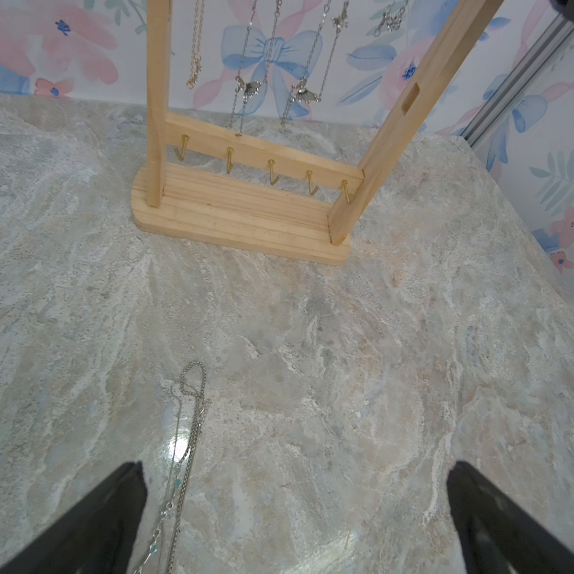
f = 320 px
Question: how far do my fingers have to go to hit the wooden jewelry stand seen at (193,204), each way
Answer: left: 112 mm / up: 10 mm / forward: 290 mm

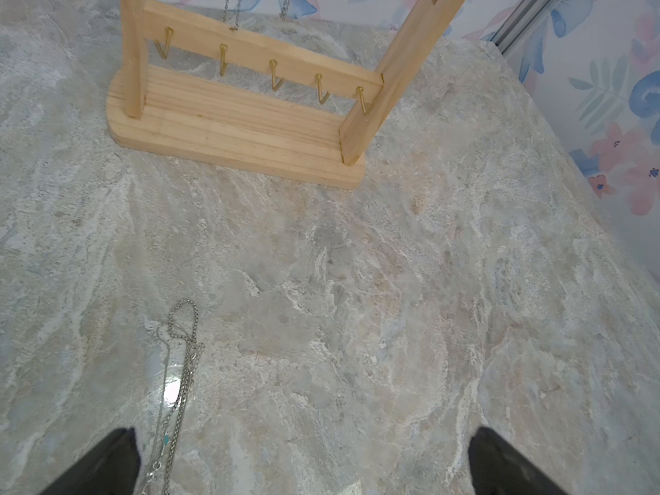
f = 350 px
Question: how far do my fingers have to go to hit the wooden jewelry stand seen at (173,113), each way
Answer: left: 120 mm / up: 42 mm / forward: 275 mm

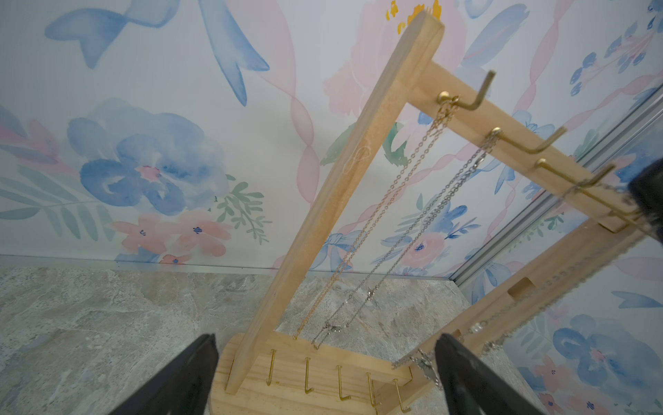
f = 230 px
Question: how far do my fingers have to go to hit the hook seen at (443,97), each way
Answer: right: 62 mm / up: 83 mm / forward: 73 mm

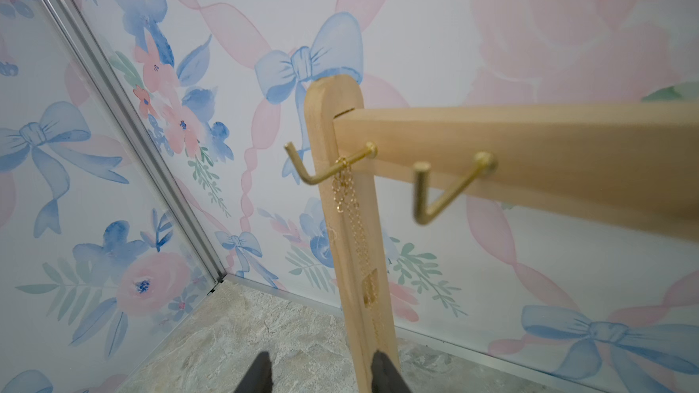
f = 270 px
Question: how far do my fingers have to go to hit the brass hook seen at (485,161), each way
Answer: right: 43 mm / up: 68 mm / forward: 8 mm

